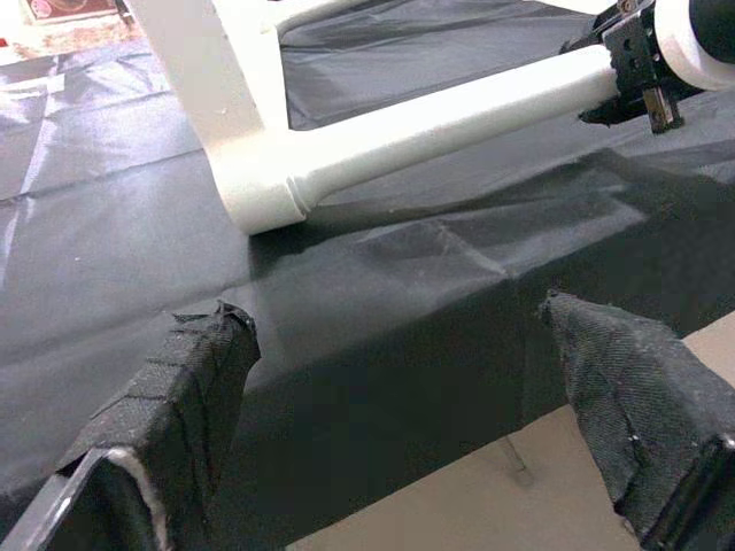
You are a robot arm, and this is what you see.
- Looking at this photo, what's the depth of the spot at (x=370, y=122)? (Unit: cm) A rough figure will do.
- 27 cm
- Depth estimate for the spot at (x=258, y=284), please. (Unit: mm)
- 264 mm
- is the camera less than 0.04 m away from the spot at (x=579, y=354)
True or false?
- False
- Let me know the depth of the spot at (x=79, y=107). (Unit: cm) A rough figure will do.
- 56 cm
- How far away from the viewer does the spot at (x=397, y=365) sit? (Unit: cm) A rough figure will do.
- 23 cm
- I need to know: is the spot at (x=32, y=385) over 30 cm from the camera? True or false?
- False
